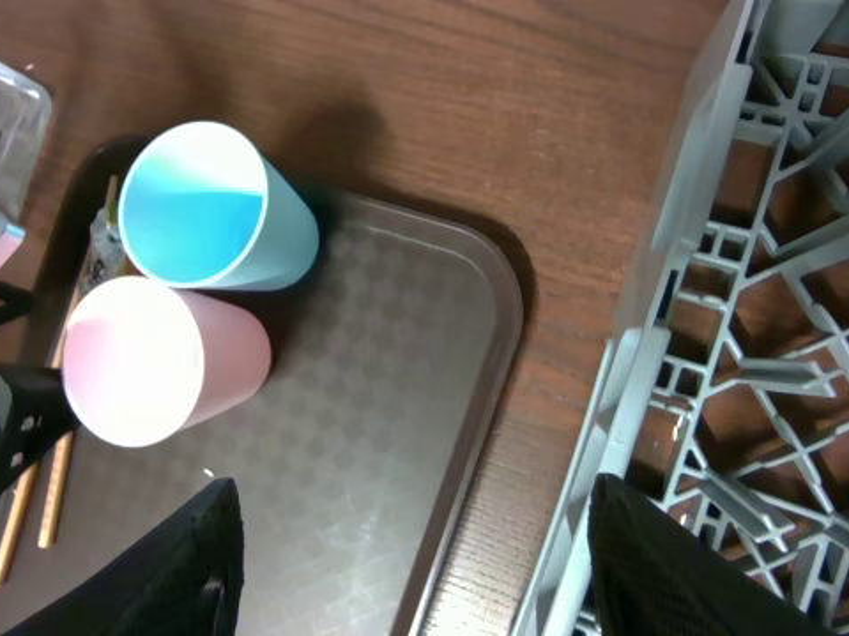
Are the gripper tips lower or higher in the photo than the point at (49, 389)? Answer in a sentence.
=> In the photo, the gripper tips appear lower than the point at (49, 389).
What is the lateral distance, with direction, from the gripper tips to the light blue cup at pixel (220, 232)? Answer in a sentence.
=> To line the gripper up with the light blue cup at pixel (220, 232), it needs to move 10.7cm to the left.
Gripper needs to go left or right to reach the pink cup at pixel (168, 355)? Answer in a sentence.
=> For alignment with the pink cup at pixel (168, 355), the direction of travel is left.
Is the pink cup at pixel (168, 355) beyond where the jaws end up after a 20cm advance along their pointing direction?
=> No.
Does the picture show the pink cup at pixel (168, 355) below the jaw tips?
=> No.
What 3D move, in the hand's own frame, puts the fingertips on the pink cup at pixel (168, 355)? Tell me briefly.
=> Move the gripper 11.9cm to the left, 5.7cm down and 16.3cm forward.
